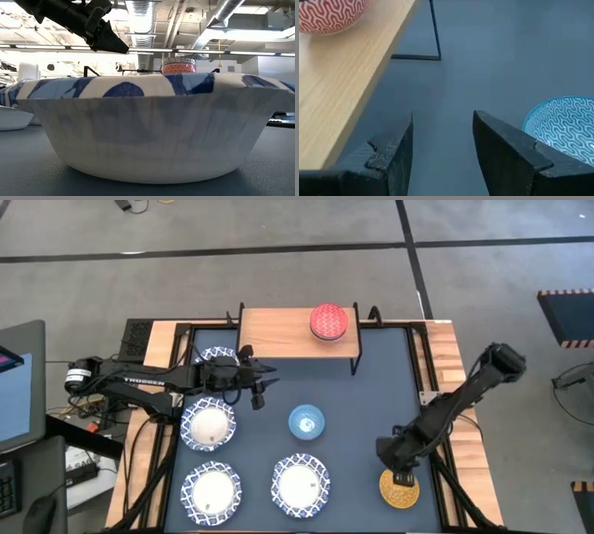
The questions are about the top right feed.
Euclidean distance to the red bowl at x=325, y=7 from fingertips (cm)	18
